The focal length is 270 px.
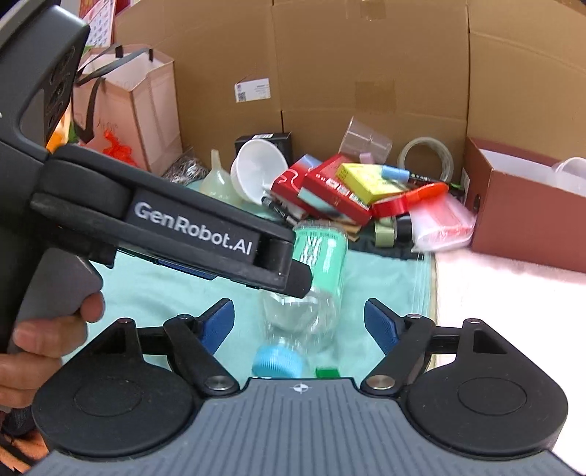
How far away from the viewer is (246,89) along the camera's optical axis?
477 millimetres

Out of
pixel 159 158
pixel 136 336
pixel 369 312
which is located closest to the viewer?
pixel 136 336

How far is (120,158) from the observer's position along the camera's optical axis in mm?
459

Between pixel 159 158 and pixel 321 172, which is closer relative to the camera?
pixel 321 172

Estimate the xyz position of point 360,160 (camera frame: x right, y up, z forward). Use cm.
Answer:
(9.6, 12.8, 41.3)

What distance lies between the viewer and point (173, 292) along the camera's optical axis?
267 mm

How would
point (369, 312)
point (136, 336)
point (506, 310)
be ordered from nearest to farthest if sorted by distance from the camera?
point (136, 336), point (369, 312), point (506, 310)

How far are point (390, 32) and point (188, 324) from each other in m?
0.477

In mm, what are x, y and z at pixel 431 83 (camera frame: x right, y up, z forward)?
(213, 256, 353)

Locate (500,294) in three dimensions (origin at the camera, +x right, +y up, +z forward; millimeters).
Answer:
(207, -55, 225)

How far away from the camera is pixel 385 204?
12.39 inches

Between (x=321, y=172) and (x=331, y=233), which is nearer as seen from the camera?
(x=331, y=233)

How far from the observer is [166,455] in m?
0.033

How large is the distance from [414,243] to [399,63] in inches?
11.59

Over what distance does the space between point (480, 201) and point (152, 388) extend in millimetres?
339

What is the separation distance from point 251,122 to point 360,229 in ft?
1.069

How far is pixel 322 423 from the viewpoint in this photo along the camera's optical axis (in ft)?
0.150

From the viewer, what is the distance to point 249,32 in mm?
405

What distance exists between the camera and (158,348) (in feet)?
0.270

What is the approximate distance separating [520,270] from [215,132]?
2.017ft

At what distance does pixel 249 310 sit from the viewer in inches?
9.63

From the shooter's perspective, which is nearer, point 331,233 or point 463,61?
point 331,233

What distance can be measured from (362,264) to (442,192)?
173 mm
